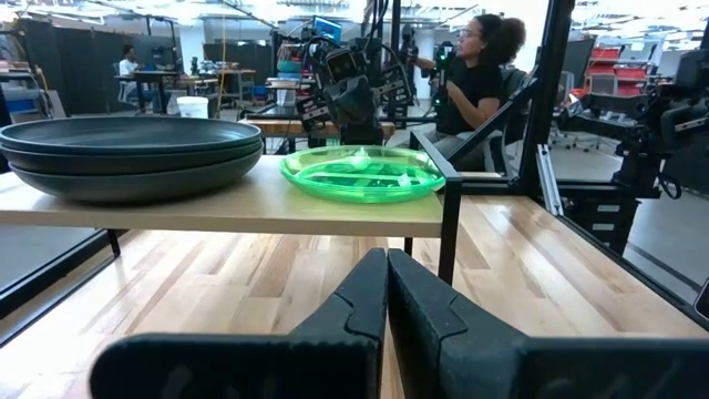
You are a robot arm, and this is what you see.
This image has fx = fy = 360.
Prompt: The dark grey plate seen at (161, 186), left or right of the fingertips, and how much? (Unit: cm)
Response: It comes to 15.0 centimetres left.

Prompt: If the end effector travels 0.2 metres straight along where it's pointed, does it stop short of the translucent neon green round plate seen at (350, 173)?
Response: Yes

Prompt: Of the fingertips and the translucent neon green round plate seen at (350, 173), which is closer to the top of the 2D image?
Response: The translucent neon green round plate seen at (350, 173) is closer to the top edge than the fingertips.

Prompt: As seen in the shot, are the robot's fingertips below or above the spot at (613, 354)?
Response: In the shot, the robot's fingertips are above the spot at (613, 354).

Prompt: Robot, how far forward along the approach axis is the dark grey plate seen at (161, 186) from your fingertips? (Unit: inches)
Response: I'd say 5.7 inches.

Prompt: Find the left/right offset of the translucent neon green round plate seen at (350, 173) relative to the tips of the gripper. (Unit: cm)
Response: My estimate is 1.7 centimetres left.

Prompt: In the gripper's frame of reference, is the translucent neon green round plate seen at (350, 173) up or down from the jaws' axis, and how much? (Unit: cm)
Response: Move the gripper 3.7 centimetres down.

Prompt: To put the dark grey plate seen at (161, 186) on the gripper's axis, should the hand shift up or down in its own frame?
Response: It's down.

